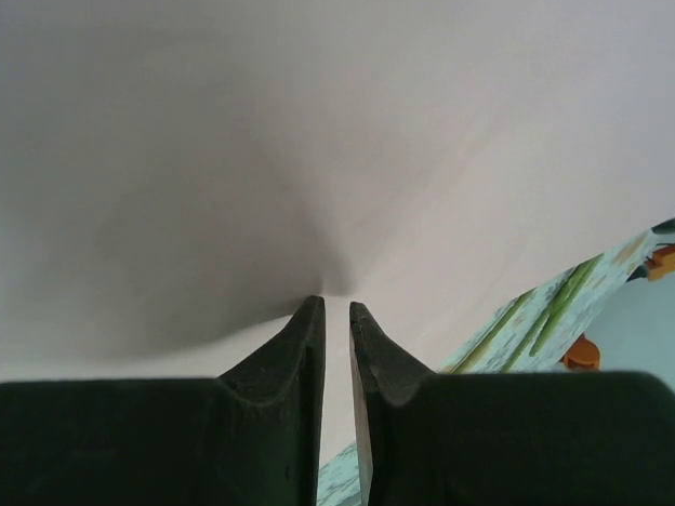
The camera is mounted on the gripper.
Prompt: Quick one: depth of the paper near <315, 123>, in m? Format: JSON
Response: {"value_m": 0.109}

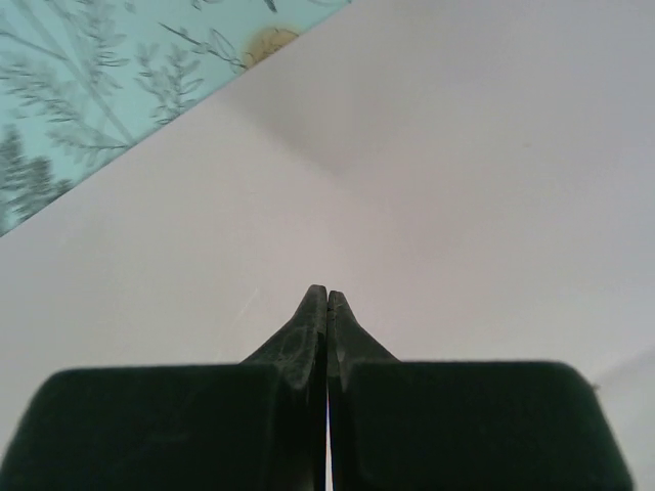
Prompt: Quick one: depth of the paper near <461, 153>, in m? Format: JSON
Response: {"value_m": 0.182}

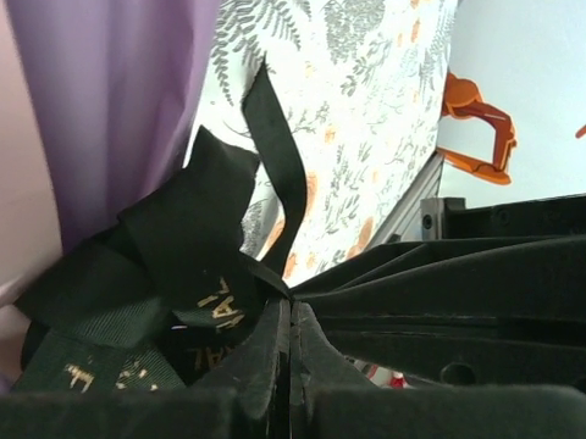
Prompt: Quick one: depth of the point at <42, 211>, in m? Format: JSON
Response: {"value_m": 0.128}

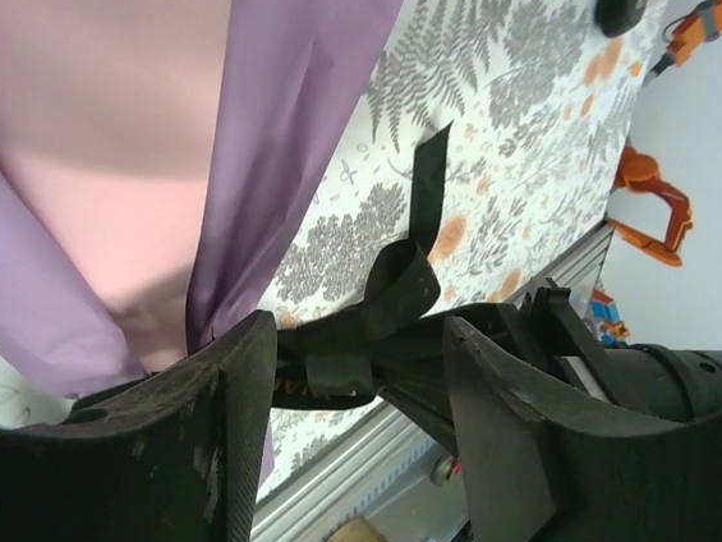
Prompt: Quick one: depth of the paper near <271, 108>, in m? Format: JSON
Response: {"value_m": 0.206}

